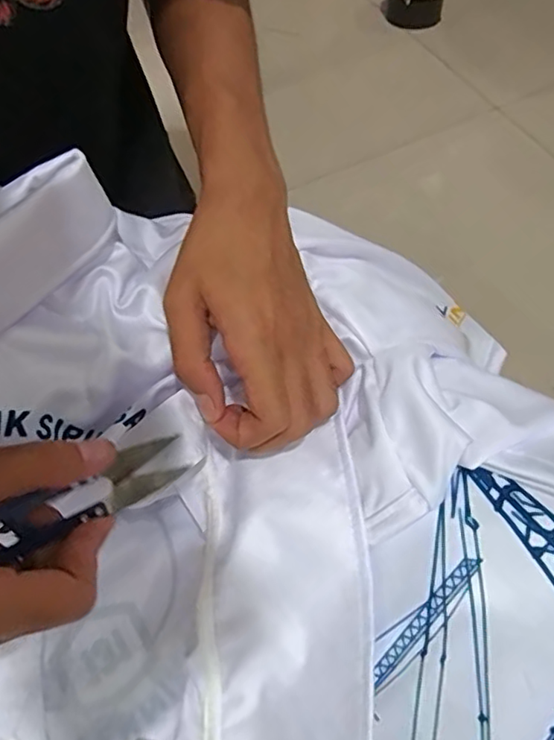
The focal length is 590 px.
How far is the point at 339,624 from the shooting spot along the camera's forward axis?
303 mm

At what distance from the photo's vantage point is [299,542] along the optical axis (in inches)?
12.31

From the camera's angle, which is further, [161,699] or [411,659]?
[161,699]

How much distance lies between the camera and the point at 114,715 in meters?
0.324

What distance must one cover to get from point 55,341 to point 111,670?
18.1 centimetres

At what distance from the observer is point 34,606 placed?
22.0 centimetres

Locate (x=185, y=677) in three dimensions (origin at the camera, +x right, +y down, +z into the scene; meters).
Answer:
(-0.049, 0.164, 0.332)

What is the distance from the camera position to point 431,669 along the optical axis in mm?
299

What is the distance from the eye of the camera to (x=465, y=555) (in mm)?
293

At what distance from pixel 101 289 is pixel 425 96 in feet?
2.032

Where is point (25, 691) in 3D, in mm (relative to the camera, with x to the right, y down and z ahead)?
(-125, 159, 311)

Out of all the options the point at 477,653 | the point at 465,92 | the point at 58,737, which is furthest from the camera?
the point at 465,92

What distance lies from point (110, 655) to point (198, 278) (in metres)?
0.213

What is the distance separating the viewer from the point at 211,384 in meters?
0.300

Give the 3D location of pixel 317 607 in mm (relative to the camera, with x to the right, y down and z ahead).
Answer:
(21, 119, 306)

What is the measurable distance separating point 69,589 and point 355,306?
216 mm

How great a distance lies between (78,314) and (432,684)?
0.873ft

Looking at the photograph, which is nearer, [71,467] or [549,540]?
[71,467]

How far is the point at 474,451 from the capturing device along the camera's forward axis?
31.1 cm

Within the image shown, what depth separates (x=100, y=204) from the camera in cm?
32.2

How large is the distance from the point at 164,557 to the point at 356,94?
0.704 meters

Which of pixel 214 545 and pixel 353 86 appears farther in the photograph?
pixel 353 86

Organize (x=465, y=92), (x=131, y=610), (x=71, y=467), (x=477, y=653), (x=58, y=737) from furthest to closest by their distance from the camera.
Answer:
(x=465, y=92) → (x=131, y=610) → (x=58, y=737) → (x=477, y=653) → (x=71, y=467)
